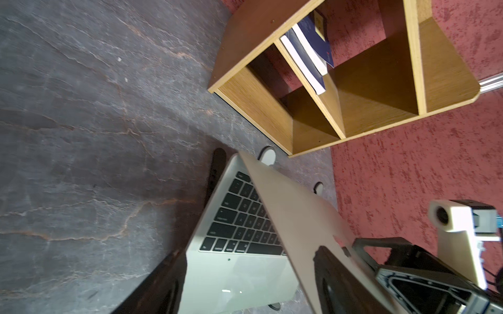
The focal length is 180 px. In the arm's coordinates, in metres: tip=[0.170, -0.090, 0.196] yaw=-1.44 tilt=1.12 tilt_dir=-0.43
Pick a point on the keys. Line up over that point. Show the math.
Keys: pixel (242, 218)
Spot straight below the gripper: (133, 243)
Gap right in the image: about 0.099 m
Gap up in the image: about 0.028 m
Image right, in the arm's axes = (cos(yaw), sin(yaw)) = (cos(-1.44), sin(-1.44)) = (0.130, -0.991)
Image up, in the arm's axes = (-sin(yaw), cos(yaw)) = (0.991, 0.130)
Move = gap right * image right + gap up * image up = 0.099 * (0.130, -0.991) + 0.028 * (0.991, 0.130) = (0.041, -0.094) m
Goal = tip + move = (0.170, -0.090) + (0.041, -0.094) = (0.211, -0.184) m
Distance to move = sqrt(0.041^2 + (-0.094)^2) = 0.103 m
Lined up already (within 0.02 m)? 0.103 >= 0.02, so no
